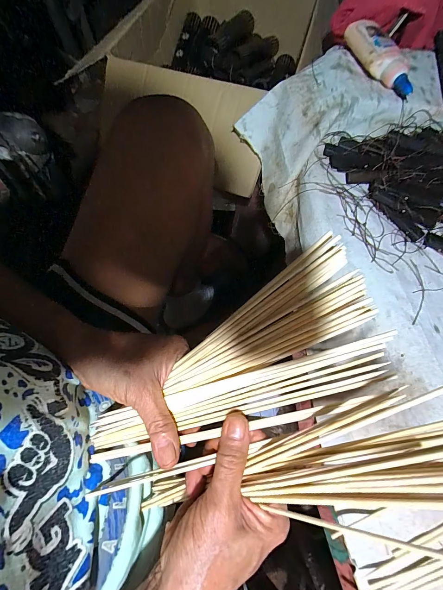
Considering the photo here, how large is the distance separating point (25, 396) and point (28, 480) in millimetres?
57

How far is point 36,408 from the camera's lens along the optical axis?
19.0cm

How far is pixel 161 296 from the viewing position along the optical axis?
0.366 meters

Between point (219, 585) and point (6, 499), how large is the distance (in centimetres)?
14.0

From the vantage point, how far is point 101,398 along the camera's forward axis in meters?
0.266

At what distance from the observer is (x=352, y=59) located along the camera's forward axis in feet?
1.157

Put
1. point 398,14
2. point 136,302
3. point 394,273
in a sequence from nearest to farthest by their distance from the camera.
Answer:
point 394,273 < point 136,302 < point 398,14

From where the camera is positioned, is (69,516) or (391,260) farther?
(391,260)

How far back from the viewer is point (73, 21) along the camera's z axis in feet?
3.621

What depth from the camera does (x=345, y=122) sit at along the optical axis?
1.134 ft

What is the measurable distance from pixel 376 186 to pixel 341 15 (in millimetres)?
332

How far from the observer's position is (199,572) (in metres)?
0.168

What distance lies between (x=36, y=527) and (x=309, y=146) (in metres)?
0.436

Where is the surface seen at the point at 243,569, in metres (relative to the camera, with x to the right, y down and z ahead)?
(0.014, 0.169, 0.174)

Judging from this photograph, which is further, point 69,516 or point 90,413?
point 90,413

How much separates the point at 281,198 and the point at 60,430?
13.59 inches

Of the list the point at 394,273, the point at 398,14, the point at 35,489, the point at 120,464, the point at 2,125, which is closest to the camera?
the point at 35,489

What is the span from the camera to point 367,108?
333mm

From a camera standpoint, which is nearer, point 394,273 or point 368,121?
point 394,273

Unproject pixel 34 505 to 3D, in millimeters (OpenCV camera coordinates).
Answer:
(-126, 142, 190)

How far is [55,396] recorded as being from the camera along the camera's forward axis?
21.0cm

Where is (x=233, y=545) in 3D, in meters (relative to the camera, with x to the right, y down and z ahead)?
(0.008, 0.155, 0.175)

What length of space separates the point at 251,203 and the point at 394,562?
0.583 meters
